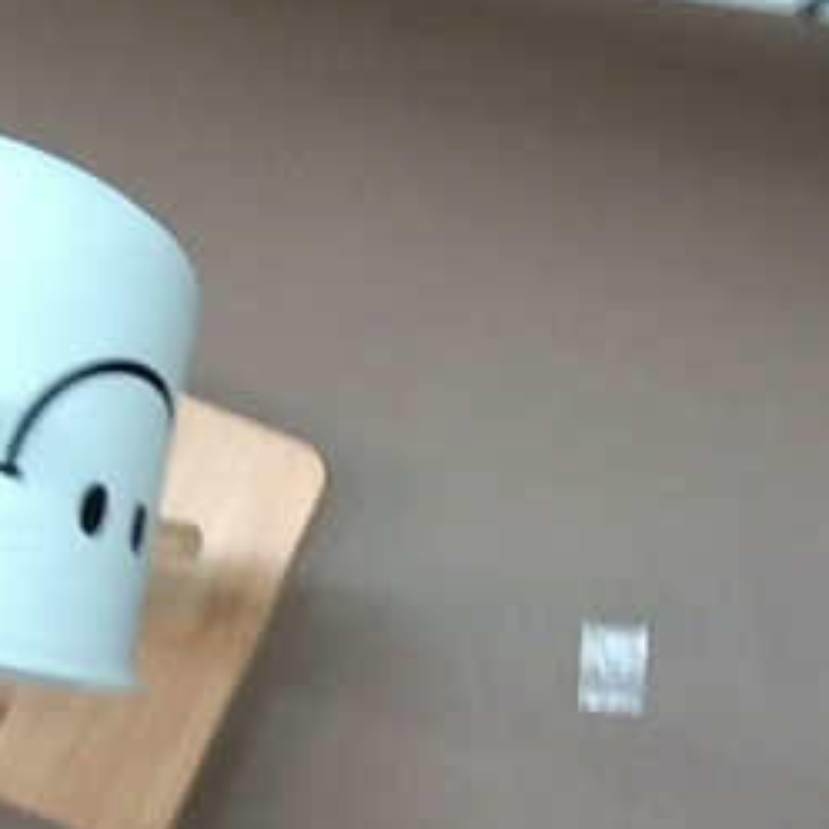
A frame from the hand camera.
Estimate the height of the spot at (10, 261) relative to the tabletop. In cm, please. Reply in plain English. Its height is 28.3 centimeters.
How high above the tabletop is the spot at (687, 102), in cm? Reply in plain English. Its height is 0.0 centimeters.
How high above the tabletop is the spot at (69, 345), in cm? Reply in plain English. It's 27.5 centimeters up.
